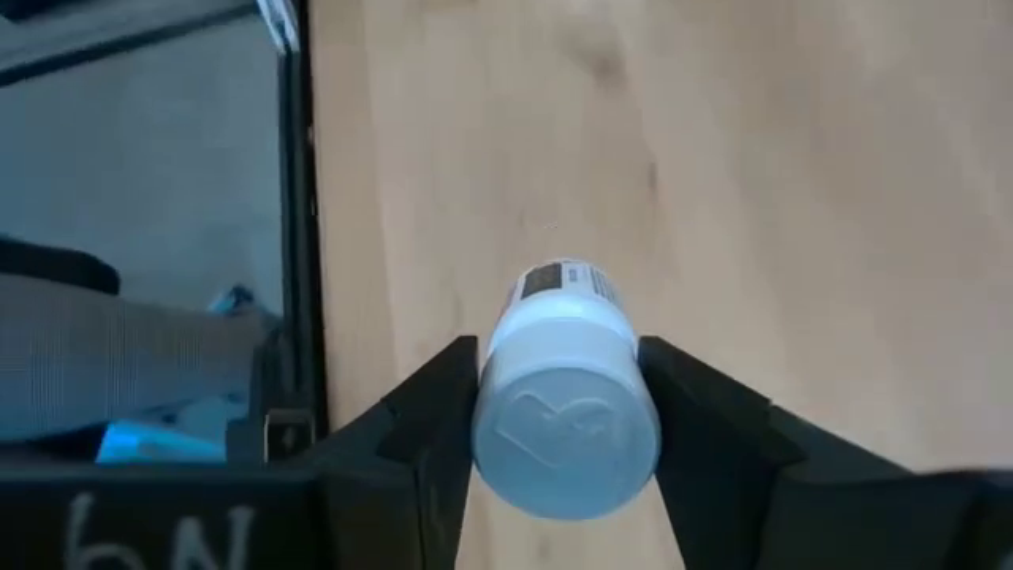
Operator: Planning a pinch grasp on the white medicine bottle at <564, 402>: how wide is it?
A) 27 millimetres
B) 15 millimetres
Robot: A
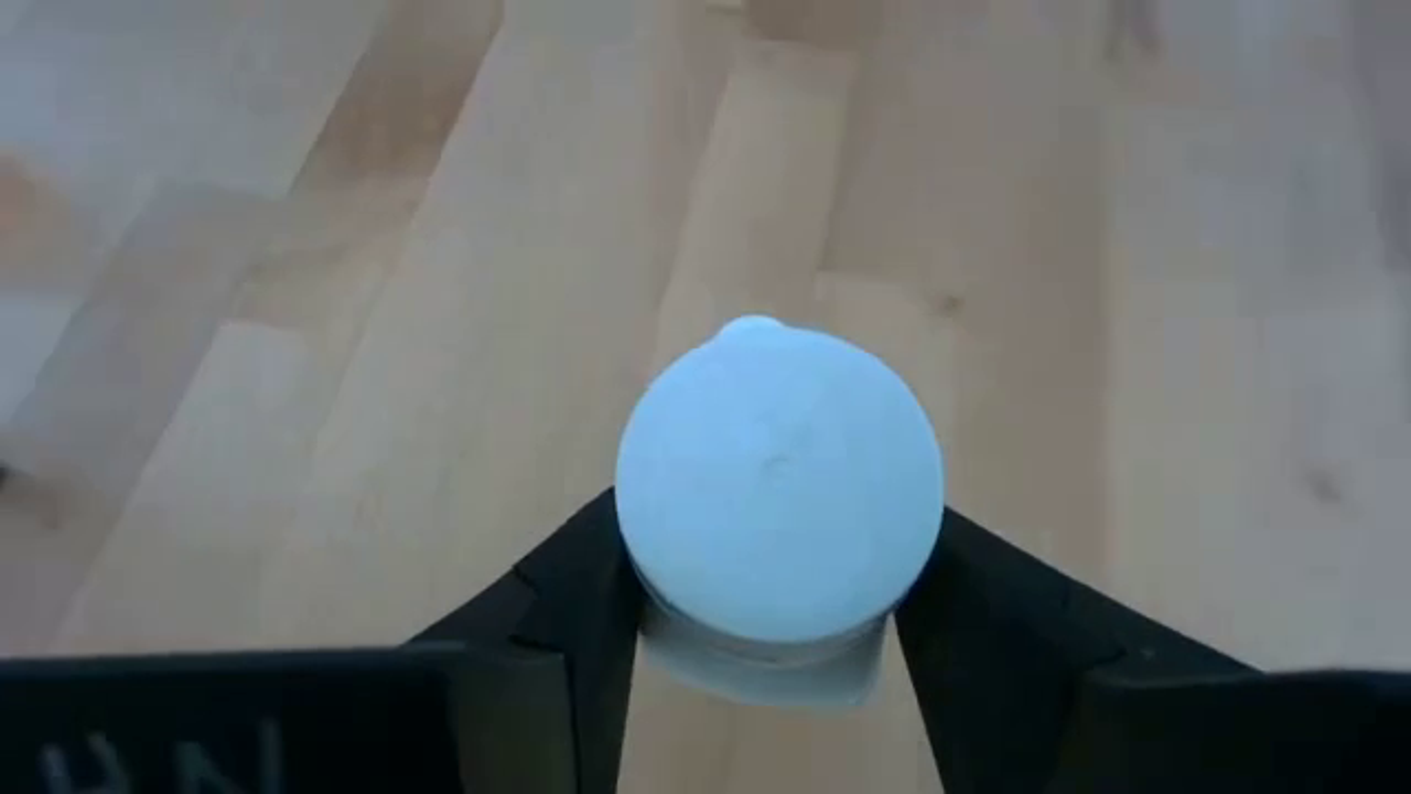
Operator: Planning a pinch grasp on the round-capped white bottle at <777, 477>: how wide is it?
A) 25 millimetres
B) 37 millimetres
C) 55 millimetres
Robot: B
